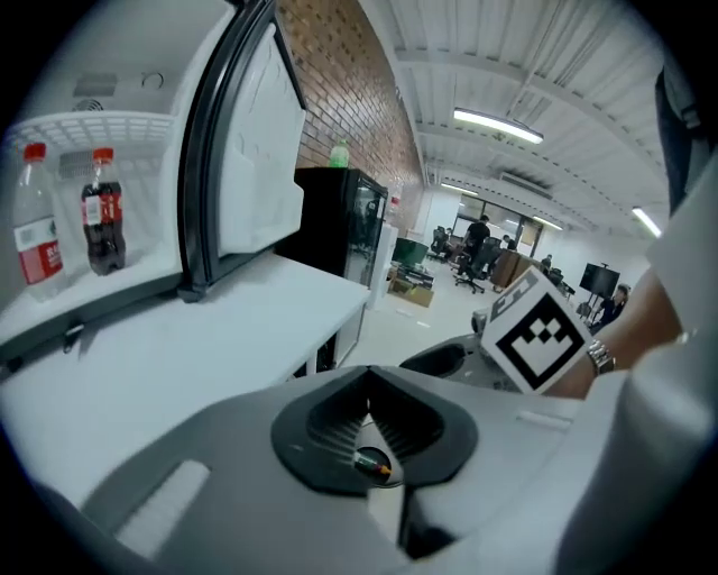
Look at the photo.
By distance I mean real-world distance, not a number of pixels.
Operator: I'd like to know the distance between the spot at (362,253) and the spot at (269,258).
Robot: 0.455 meters
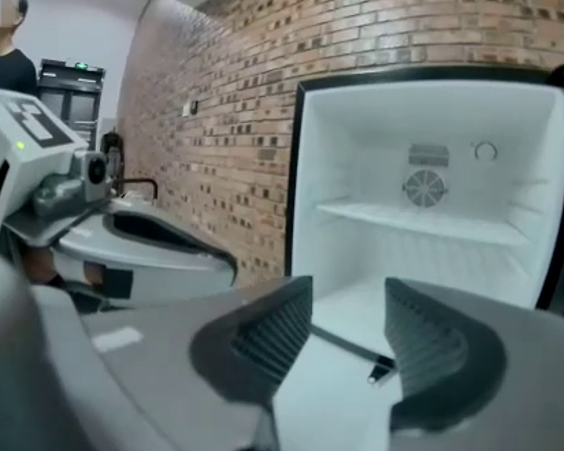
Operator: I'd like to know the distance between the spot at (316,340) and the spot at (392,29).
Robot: 0.932 meters
